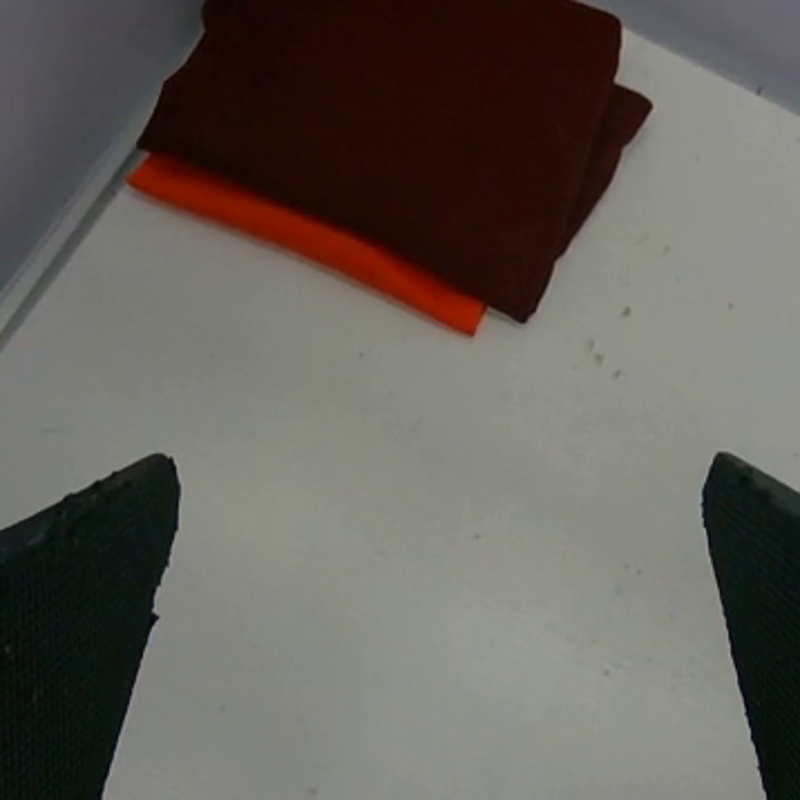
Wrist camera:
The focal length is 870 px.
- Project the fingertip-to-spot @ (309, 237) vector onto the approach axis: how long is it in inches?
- 12.6 inches.
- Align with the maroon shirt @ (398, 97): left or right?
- Left.
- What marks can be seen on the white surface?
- Small dark specks and spots
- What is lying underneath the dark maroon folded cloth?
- A bright orange folded cloth is under it.
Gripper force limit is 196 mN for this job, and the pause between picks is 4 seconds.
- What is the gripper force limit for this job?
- The gripper force limit is 196 mN.
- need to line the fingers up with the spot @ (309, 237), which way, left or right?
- Left.
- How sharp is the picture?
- Somewhat soft and slightly blurry
